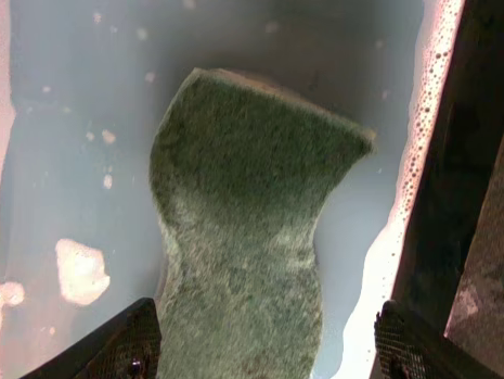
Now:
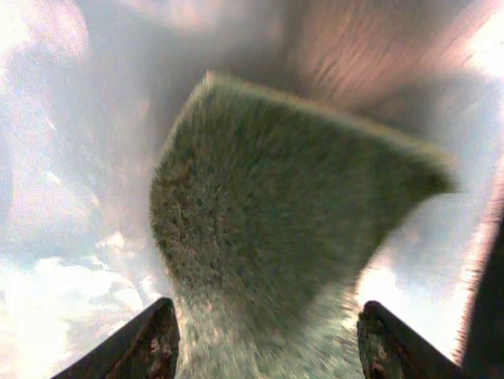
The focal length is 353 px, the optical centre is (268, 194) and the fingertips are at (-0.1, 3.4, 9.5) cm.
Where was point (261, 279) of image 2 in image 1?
[233, 219]
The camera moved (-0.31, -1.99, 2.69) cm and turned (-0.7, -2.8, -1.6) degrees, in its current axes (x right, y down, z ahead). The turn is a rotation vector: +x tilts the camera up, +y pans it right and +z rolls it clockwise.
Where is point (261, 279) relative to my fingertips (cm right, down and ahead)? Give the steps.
In image 1: (233, 219)
Lens distortion: small
Without the rotation = (233, 219) rotated by (0.7, 2.8, 1.6) degrees = (250, 214)
Parallax in y = 214 - 279 = -65 px
Pixels from centre = 214 - 194 = 20 px
Depth = (focal length * move down - pixels from centre * move ahead) / parallax = (353 * (-1.99) - 20 * 2.69) / (-65) = (-702.47 - 53.8) / (-65) = -756.27 / (-65) = 11.6 cm
Right of the camera = (x - centre x) * depth / focal length = (261 - 268) * 11.6 / 353 = -0.2 cm
Down from the camera = (y - centre y) * depth / focal length = (279 - 194) * 11.6 / 353 = 2.8 cm
From the fingertips = (right, down, depth) - fingertips = (-0.2, 2.8, 11.6) - (-0.1, 3.4, 9.5) = (-0.1, -0.6, 2.1) cm
Between the fingers? no
